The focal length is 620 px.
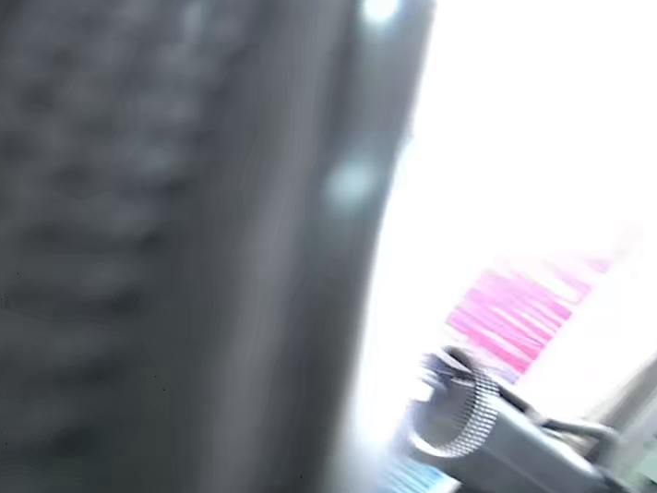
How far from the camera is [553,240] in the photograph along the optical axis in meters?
0.852

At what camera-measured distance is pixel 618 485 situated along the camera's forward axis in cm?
51.8

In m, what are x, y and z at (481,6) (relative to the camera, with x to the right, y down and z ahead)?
(0.142, -0.236, 0.781)

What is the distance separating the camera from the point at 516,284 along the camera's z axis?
33.60 inches

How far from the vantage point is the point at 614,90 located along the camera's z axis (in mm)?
833

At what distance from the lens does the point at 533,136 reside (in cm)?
82.3

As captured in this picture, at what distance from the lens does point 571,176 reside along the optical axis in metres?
0.842

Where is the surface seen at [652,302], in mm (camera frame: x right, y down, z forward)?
(337, 64, 894)

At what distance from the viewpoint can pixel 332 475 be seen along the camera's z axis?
6.7cm

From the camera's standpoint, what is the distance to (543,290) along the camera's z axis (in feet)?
2.829

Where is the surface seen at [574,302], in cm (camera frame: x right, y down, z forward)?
(25.8, 6.4, 87.4)

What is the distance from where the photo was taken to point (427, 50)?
9.0 centimetres
